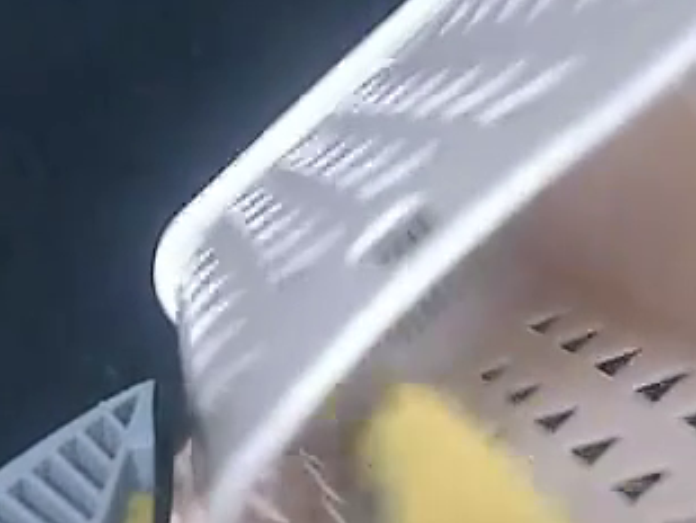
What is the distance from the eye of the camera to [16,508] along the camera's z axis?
104 millimetres

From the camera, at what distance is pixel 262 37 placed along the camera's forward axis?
0.770 ft

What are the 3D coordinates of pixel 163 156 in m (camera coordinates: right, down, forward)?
(-0.043, -0.024, 0.235)

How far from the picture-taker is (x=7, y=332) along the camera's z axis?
0.774ft

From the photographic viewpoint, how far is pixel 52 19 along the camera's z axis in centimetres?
22.5

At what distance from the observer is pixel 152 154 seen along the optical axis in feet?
0.771

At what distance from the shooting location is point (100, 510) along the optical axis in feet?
0.348

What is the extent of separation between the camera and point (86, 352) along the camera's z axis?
0.240 metres

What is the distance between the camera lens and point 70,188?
9.16 inches

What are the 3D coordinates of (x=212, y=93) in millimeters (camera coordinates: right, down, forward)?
(-31, -39, 235)
